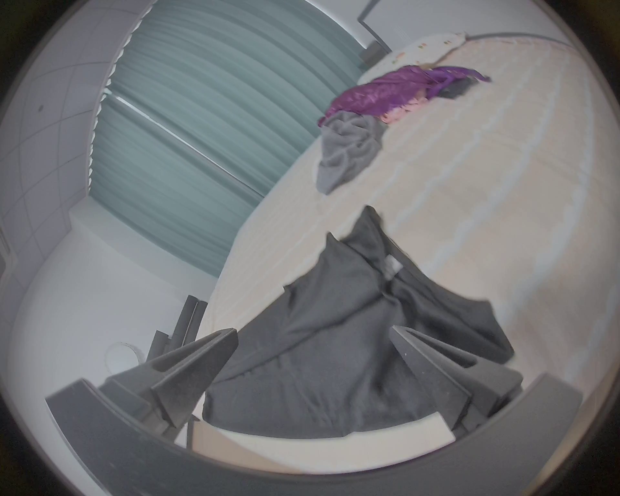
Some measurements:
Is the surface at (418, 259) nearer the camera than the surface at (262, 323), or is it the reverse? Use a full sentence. In the comparison between the surface at (418, 259) and the surface at (262, 323), the closer to the camera is the surface at (418, 259).
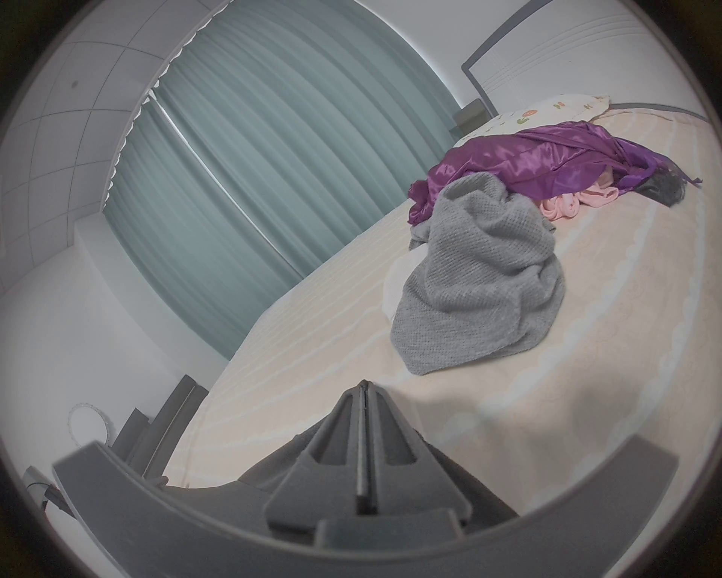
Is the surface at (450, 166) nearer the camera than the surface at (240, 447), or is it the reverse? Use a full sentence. In the comparison between the surface at (450, 166) and the surface at (240, 447), the closer to the camera is the surface at (450, 166).
